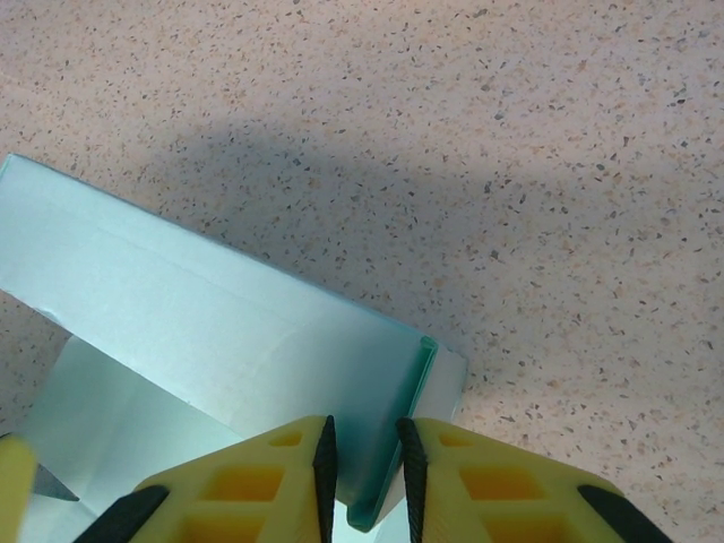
Q1. Please tell me the depth of the box at [226, 328] as seen from the camera. Roughly is fine. Don't use digits.
A1. Eleven centimetres.

Q2. Please tell me the depth of the point at [214, 79] as seen from the camera. Roughly is fine. Don't use digits.
A2. Twenty-six centimetres.

Q3. Please tell me the depth of the point at [542, 473] as seen from the camera. Roughly is fine. Don't use digits.
A3. Seven centimetres.

Q4. Please tell me the depth of the point at [403, 66] as seen from the camera. Roughly is fine. Don't use digits.
A4. Twenty-three centimetres.

